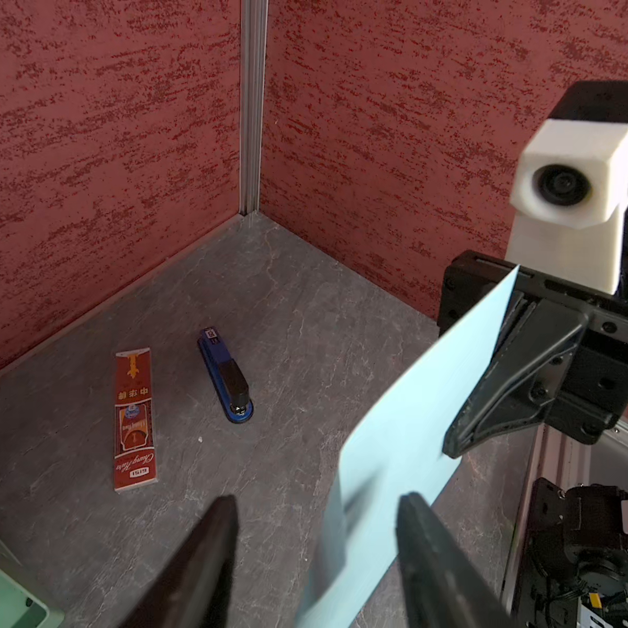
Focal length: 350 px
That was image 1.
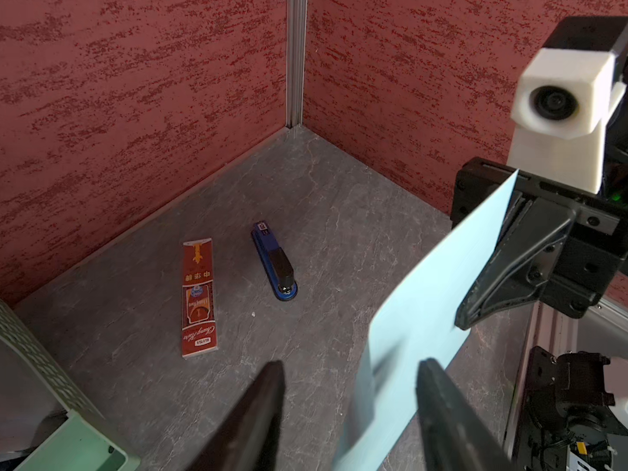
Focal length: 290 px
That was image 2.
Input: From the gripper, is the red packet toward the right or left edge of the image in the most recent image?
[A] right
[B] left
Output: [B]
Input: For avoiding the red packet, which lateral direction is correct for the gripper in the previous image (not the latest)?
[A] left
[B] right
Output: [B]
